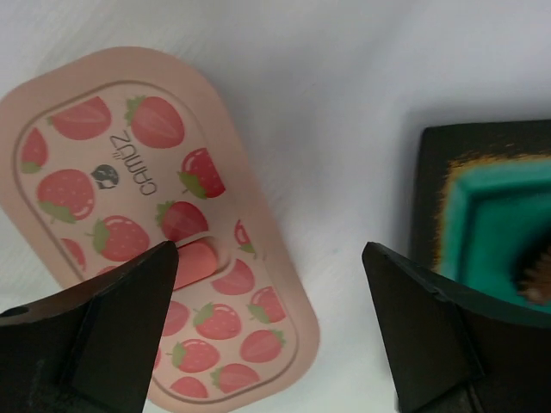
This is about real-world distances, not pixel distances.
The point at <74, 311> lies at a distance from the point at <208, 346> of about 10.6cm.
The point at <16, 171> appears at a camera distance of 12.9cm.
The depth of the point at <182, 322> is 16.2cm.
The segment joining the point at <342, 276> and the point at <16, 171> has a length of 18.4cm.
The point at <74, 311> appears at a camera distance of 7.5cm.
